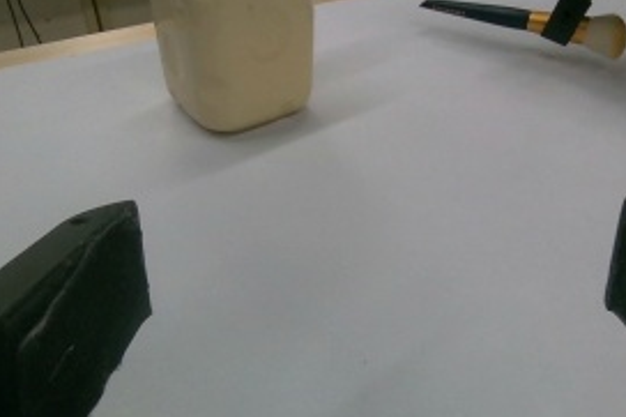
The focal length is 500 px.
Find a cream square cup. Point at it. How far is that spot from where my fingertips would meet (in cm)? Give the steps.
Where the fingertips would meet: pixel (370, 219), depth ≈ 11.4 cm
Cream square cup: pixel (233, 19), depth ≈ 27.0 cm
Ahead = object depth − fingertip depth = 27.0 − 11.4 = 15.6 cm
Right of the fingertips ≈ -6.0 cm
Down from the fingertips ≈ -9.8 cm
Distance = √(ahead² + right² + down²) = √(15.6² + (-6.0)² + (-9.8)²) = 19.4 cm
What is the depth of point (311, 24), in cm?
30.6
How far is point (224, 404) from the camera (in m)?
0.177
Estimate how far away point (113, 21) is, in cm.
145.3
